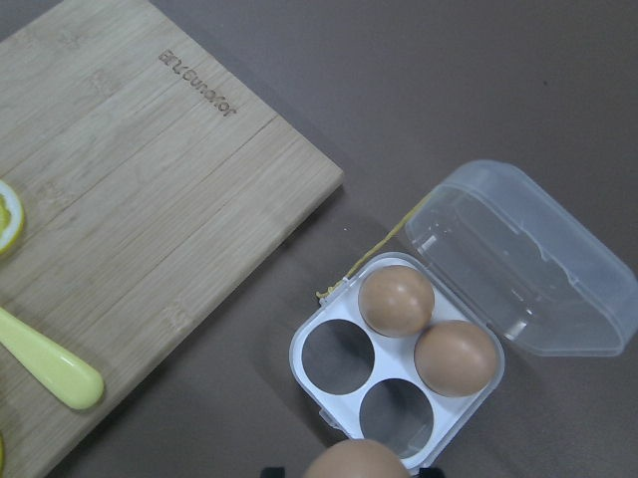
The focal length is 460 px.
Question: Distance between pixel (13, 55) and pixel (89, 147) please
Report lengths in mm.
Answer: 93 mm.

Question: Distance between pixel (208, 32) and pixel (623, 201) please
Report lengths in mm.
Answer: 345 mm.

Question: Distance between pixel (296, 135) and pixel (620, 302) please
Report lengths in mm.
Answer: 219 mm.

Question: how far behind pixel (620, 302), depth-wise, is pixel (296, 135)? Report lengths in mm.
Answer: 143 mm.

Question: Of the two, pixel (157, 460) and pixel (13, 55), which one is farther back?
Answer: Pixel (13, 55).

